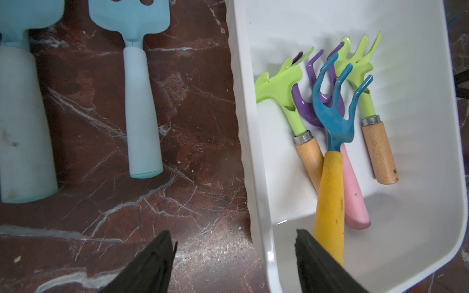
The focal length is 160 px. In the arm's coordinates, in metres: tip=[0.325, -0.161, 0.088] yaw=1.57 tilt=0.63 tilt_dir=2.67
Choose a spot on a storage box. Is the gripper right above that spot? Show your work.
Storage box: at (411, 241)
Where the gripper would land: (210, 204)
Gap right in the picture ~ 0.221 m
Gap up in the picture ~ -0.045 m
Picture right, in the arm's axes = (cos(yaw), sin(yaw)) = (cos(1.57), sin(1.57)) = (0.001, 1.000)
Picture up, in the arm's axes = (-sin(yaw), cos(yaw)) = (-1.000, 0.001)
Move = gap right * picture right + gap up * picture up = 0.221 * (0.001, 1.000) + (-0.045) * (-1.000, 0.001) = (0.045, 0.221) m
Goal = tip + move = (0.325, -0.161) + (0.045, 0.221) = (0.370, 0.060) m
Length of the move = sqrt(0.045**2 + 0.221**2) = 0.226 m
Lined up (within 0.02 m)? 0.226 >= 0.02, so no
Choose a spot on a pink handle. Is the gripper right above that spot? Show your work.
Pink handle: at (357, 217)
Where the gripper would land: (210, 204)
Gap right in the picture ~ 0.173 m
Gap up in the picture ~ -0.022 m
Picture right, in the arm's axes = (cos(yaw), sin(yaw)) = (cos(1.57), sin(1.57)) = (0.001, 1.000)
Picture up, in the arm's axes = (-sin(yaw), cos(yaw)) = (-1.000, 0.001)
Move = gap right * picture right + gap up * picture up = 0.173 * (0.001, 1.000) + (-0.022) * (-1.000, 0.001) = (0.022, 0.173) m
Goal = tip + move = (0.325, -0.161) + (0.022, 0.173) = (0.347, 0.012) m
Length of the move = sqrt(0.022**2 + 0.173**2) = 0.174 m
Lined up (within 0.02 m)? 0.174 >= 0.02, so no
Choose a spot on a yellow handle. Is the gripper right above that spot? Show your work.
Yellow handle: at (329, 222)
Where the gripper would land: (210, 204)
Gap right in the picture ~ 0.099 m
Gap up in the picture ~ -0.010 m
Picture right, in the arm's axes = (cos(yaw), sin(yaw)) = (cos(1.57), sin(1.57)) = (0.001, 1.000)
Picture up, in the arm's axes = (-sin(yaw), cos(yaw)) = (-1.000, 0.001)
Move = gap right * picture right + gap up * picture up = 0.099 * (0.001, 1.000) + (-0.010) * (-1.000, 0.001) = (0.010, 0.099) m
Goal = tip + move = (0.325, -0.161) + (0.010, 0.099) = (0.335, -0.062) m
Length of the move = sqrt(0.010**2 + 0.099**2) = 0.100 m
Lined up (within 0.02 m)? 0.100 >= 0.02, so no
